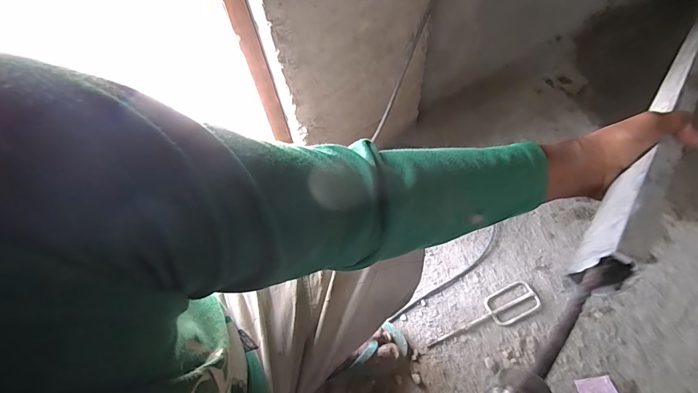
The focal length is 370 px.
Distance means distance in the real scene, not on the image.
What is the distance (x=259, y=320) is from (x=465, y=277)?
0.51 m

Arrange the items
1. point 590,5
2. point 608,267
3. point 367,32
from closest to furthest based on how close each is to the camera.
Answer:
point 608,267 → point 367,32 → point 590,5

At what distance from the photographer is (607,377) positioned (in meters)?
0.67

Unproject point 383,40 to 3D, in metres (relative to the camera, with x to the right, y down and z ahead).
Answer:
(0.059, -0.271, 0.648)

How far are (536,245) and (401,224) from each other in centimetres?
61.0

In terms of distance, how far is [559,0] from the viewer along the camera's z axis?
95.4 cm

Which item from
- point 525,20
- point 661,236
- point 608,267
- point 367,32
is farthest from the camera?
point 525,20

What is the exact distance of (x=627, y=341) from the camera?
0.70 metres

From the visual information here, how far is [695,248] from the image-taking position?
0.77 metres

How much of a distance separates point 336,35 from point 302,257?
437 millimetres

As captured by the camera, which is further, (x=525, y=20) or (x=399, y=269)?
(x=525, y=20)

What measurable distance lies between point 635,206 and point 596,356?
0.53 meters

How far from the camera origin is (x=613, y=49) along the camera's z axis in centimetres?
115.2

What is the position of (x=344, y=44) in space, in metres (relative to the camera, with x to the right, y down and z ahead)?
(-0.006, -0.235, 0.579)

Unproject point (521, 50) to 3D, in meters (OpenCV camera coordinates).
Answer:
(0.480, -0.407, 1.039)

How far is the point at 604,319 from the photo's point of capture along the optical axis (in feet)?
2.33

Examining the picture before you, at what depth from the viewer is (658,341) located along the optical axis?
70.0 cm

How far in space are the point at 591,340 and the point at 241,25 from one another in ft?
2.66

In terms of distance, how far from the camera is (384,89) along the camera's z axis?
74.1cm

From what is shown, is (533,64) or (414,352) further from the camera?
(533,64)

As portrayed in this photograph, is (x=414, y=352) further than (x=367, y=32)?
Yes

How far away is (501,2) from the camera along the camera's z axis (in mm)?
884

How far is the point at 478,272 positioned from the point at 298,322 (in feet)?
1.63
